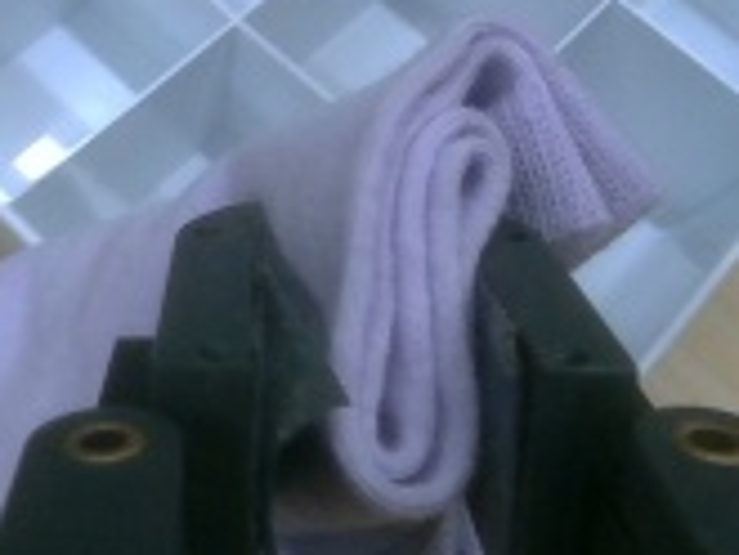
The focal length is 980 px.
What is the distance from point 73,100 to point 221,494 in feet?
0.761

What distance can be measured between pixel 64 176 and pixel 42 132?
2.24 inches

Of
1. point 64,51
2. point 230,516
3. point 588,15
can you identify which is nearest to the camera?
point 230,516

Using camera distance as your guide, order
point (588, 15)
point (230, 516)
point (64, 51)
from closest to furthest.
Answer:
1. point (230, 516)
2. point (588, 15)
3. point (64, 51)

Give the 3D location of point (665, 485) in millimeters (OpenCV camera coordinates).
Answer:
(19, 13, 66)

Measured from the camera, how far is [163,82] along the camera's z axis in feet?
0.771

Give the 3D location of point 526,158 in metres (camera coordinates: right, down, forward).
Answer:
(0.015, -0.012, 0.100)

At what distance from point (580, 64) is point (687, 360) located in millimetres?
90

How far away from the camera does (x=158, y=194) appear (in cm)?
27.7

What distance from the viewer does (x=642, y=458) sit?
6.9 centimetres

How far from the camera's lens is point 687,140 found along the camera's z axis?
273mm

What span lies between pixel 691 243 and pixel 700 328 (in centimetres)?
2.7

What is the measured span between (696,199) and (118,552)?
0.830ft

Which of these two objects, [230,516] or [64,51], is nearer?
[230,516]

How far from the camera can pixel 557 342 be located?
7.7cm

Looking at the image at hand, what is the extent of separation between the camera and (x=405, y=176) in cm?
8.9

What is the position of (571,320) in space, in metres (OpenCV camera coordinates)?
(0.016, 0.003, 0.081)

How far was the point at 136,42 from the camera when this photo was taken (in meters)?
0.286

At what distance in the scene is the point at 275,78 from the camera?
0.244 metres

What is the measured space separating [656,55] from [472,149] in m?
0.186

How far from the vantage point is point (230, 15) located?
23.9cm
